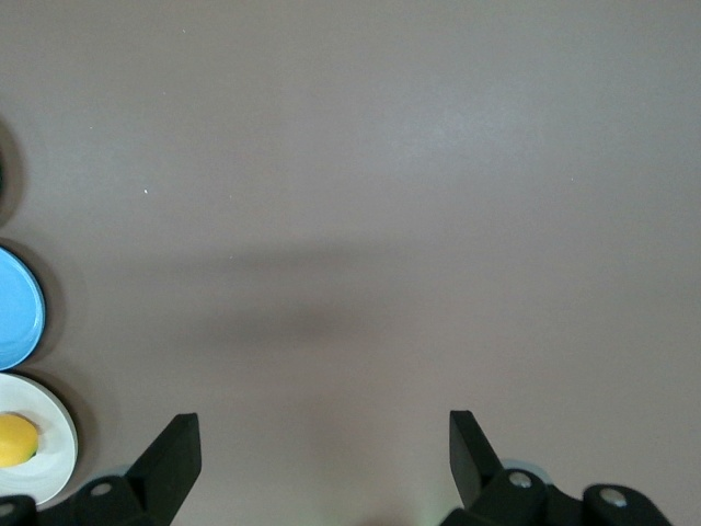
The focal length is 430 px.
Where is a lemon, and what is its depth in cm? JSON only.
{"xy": [18, 432], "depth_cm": 60.4}
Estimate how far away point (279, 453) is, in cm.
63.1
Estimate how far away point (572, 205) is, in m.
0.538
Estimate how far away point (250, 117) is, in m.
0.545
